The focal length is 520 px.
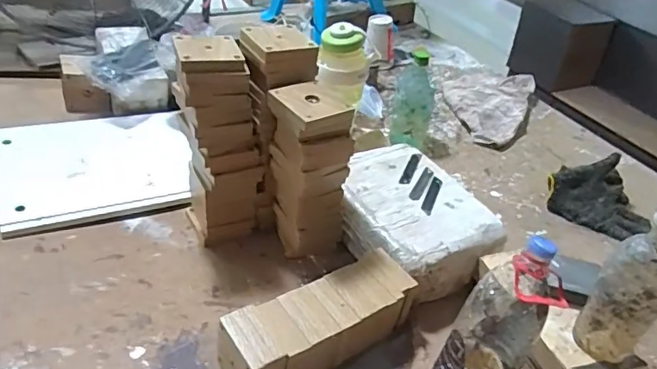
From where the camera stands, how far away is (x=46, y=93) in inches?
42.48

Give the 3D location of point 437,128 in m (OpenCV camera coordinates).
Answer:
(0.247, -0.126, 1.176)

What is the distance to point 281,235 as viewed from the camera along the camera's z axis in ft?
2.701

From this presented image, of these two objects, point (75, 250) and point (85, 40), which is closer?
point (75, 250)

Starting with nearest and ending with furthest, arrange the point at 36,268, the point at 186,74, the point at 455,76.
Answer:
the point at 186,74
the point at 36,268
the point at 455,76

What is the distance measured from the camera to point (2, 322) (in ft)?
2.071

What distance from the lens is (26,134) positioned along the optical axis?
2.999 feet

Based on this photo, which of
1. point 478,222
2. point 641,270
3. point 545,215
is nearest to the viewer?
point 641,270

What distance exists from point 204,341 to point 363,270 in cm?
22.8

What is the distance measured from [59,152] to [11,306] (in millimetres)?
319

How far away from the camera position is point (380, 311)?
663 millimetres

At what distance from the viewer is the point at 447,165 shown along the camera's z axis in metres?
1.077

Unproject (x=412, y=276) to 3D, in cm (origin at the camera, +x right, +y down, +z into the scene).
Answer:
(11.6, 12.6, 71.3)

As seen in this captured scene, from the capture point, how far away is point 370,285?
27.01 inches

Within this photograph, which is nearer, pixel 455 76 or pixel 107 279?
pixel 107 279

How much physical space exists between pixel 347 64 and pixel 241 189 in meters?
0.289

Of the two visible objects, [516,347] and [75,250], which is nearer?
[516,347]

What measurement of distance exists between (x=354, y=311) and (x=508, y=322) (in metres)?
0.182

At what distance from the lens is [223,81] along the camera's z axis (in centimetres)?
67.0

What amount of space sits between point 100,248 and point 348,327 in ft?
1.298

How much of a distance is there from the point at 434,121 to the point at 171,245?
68.8 centimetres

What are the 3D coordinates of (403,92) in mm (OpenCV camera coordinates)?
(152, -184, 1042)

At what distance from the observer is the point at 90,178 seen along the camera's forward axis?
86.1cm
